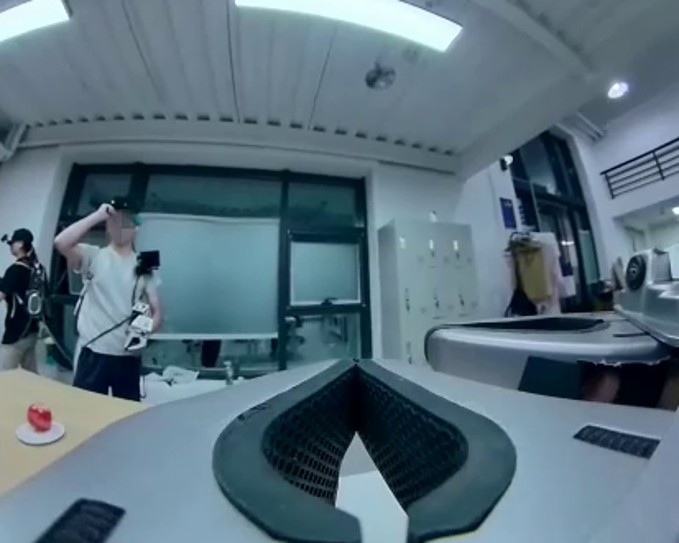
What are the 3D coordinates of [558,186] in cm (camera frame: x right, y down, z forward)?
(481.5, -172.7, 413.5)

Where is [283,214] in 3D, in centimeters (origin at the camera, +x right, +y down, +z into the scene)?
(-61.1, -60.8, 261.7)

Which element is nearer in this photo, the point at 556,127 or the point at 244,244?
the point at 244,244

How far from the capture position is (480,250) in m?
2.868

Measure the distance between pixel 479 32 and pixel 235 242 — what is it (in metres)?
2.794

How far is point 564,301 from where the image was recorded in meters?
3.570

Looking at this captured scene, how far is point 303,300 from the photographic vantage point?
8.521 feet

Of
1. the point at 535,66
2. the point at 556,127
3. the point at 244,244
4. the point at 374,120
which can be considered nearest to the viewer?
the point at 535,66

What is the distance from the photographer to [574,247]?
3.954 metres

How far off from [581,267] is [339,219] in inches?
204.92

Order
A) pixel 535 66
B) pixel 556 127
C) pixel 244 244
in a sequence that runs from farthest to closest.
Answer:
pixel 556 127, pixel 244 244, pixel 535 66

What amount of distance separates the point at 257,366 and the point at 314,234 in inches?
58.74

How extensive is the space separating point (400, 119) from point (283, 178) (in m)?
1.419

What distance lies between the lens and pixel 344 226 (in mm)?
2741

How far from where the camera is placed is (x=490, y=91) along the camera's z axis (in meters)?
1.639

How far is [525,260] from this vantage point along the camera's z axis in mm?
2541

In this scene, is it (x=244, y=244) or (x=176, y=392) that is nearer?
(x=176, y=392)

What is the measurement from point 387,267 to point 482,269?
146.5 cm

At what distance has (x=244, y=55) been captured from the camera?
135.5 centimetres

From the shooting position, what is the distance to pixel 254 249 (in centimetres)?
251.0

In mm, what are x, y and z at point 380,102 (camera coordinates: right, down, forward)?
(366, -1523, 1922)

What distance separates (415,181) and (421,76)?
127.2 centimetres

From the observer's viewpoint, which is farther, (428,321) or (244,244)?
(244,244)
